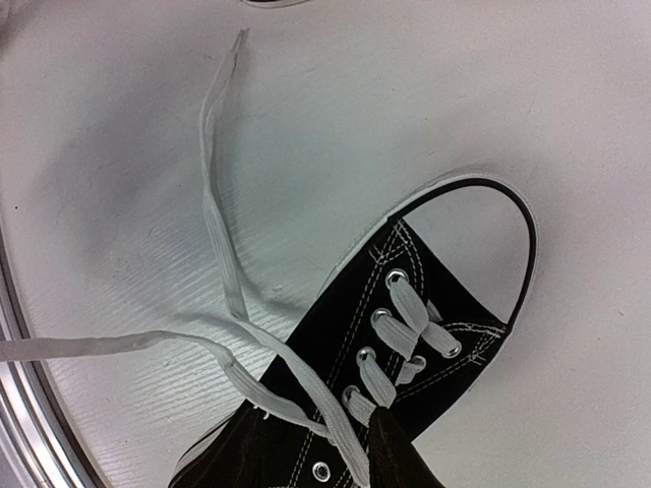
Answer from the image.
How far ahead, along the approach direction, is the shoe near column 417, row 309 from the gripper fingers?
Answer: 4.4 cm
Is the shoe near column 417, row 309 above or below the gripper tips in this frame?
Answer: above
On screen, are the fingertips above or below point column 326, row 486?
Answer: above
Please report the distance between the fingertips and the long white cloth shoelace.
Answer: 4.8 cm
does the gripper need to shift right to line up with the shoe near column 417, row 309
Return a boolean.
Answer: true
